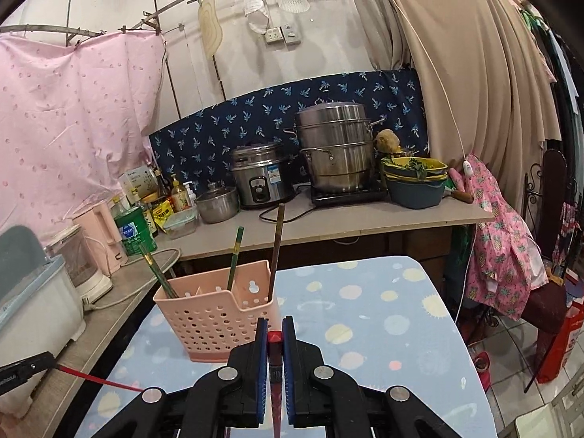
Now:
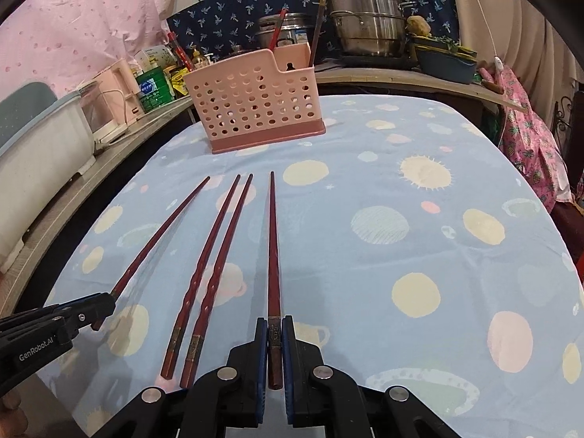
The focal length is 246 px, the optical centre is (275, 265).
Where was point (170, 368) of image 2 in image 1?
out of view
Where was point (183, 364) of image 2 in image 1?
out of view
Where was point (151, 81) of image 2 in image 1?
[131, 225]
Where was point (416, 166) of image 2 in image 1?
hidden
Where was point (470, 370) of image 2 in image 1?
out of view
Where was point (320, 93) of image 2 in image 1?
[291, 251]
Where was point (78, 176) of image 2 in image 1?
[71, 342]
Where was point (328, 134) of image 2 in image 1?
hidden
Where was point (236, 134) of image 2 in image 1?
[208, 352]
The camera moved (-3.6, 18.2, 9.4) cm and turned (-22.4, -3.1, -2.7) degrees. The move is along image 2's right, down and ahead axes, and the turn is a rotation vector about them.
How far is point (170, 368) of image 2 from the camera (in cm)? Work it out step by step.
In image 1: out of view, so can't triangulate
Depth by eye ≈ 15.1 cm
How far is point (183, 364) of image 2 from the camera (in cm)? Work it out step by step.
In image 1: out of view, so can't triangulate
Depth by eye ≈ 15.2 cm
